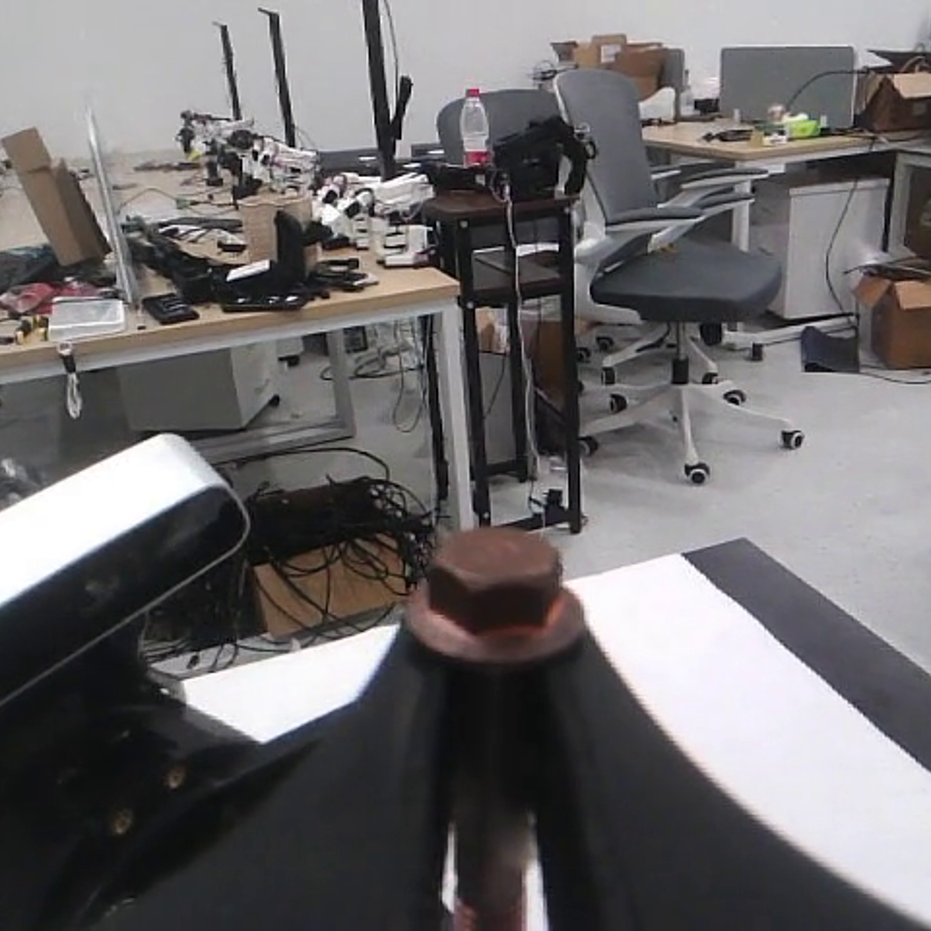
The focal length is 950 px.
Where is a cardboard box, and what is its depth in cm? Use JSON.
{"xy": [66, 218], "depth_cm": 200.5}
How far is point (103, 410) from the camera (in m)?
3.414
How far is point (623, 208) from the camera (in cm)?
261.2
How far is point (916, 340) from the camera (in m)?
3.267
